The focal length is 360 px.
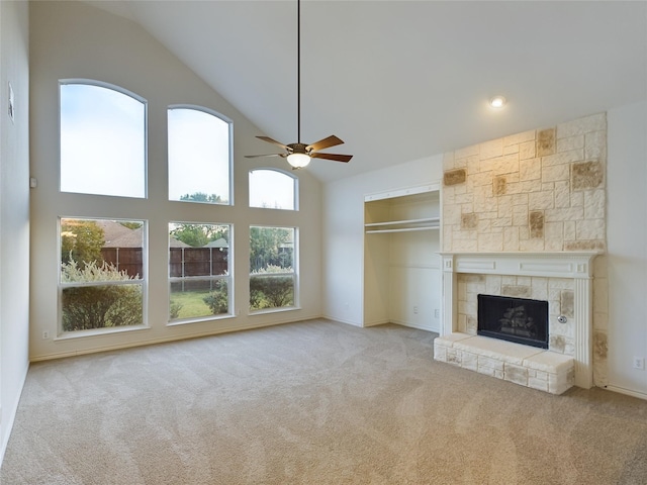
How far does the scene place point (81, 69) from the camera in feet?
17.3

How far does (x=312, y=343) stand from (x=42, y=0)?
6268 millimetres

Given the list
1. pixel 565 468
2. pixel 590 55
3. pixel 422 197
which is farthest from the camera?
pixel 422 197

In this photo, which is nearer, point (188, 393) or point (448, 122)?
point (188, 393)

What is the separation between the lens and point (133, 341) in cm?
566

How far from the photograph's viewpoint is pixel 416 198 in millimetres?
6758

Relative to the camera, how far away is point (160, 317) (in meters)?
5.91

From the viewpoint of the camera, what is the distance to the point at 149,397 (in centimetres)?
373

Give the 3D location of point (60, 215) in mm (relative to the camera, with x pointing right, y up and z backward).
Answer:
(-3710, 377, -5090)

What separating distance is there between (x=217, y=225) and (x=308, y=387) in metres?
3.69

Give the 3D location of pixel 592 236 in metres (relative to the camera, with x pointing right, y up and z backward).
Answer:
(3.05, 0.06, -4.09)

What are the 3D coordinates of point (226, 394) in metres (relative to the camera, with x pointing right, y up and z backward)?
(-1.02, -1.60, -3.81)

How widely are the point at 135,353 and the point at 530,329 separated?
217 inches

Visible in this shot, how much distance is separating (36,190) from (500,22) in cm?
595

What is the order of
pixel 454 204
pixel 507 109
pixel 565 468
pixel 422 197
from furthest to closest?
pixel 422 197 → pixel 454 204 → pixel 507 109 → pixel 565 468

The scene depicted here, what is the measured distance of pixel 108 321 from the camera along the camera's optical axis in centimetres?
559

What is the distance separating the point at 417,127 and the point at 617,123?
2.32 m

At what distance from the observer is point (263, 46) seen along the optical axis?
16.3ft

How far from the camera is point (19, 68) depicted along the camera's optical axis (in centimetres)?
398

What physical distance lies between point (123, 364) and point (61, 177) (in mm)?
2792

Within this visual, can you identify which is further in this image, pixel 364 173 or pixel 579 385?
pixel 364 173

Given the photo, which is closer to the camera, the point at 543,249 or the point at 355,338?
the point at 543,249

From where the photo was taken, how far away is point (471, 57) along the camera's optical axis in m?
3.93
